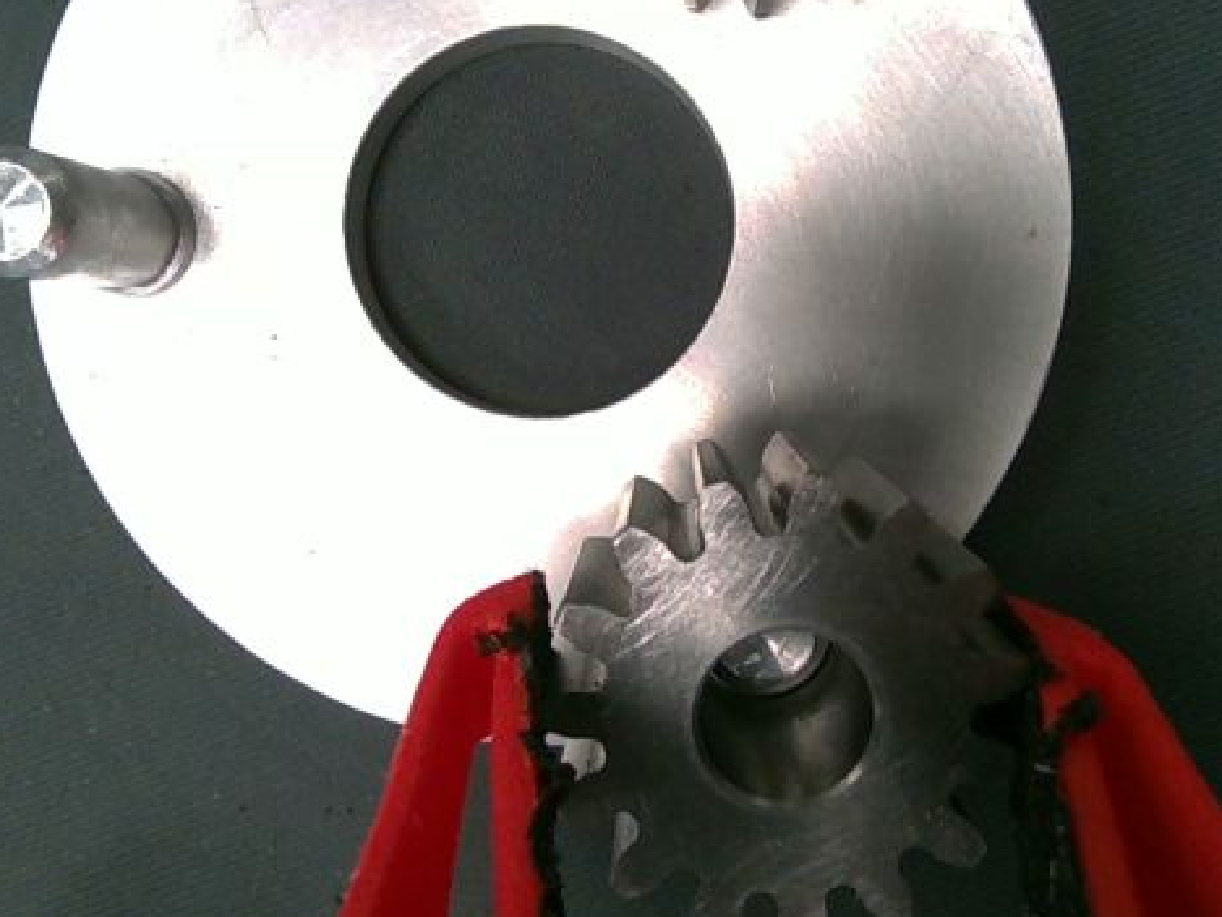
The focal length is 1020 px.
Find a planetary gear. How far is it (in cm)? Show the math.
Location: (842, 685)
Edge pixels: (562, 642), (964, 742)
Span in pixels = sqrt((964 - 562)^2 + (742 - 642)^2) = 414 px
Actual span: about 3.4 cm
Distance from the camera = focal length * actual span / span in pixels = 1020 * 3.4 / 414 = 8.4 cm
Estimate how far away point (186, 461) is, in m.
0.131
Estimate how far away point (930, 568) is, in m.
0.085
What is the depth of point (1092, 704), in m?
0.077
